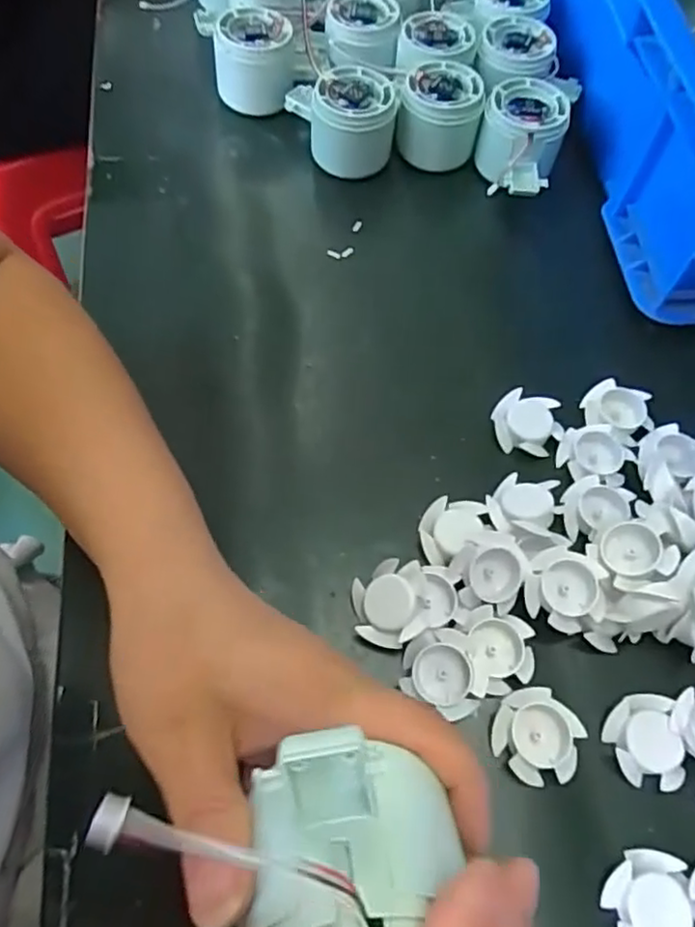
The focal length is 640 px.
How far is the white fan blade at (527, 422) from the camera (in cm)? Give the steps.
Endpoints: (493, 429), (563, 429)
Real span ≈ 4.1 cm
Apparent span = 563 - 493 = 70 px
Depth = focal length · real span / apparent span = 640 · 4.1 / 70 = 37.5 cm
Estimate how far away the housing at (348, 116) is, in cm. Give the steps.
Endpoints: (284, 104), (398, 104)
Real span ≈ 8.3 cm
Apparent span = 398 - 284 = 114 px
Depth = focal length · real span / apparent span = 640 · 8.3 / 114 = 46.6 cm
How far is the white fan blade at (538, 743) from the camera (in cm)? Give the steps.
Endpoints: (538, 686), (538, 787)
Real span ≈ 4.7 cm
Apparent span = 787 - 686 = 101 px
Depth = focal length · real span / apparent span = 640 · 4.7 / 101 = 29.8 cm
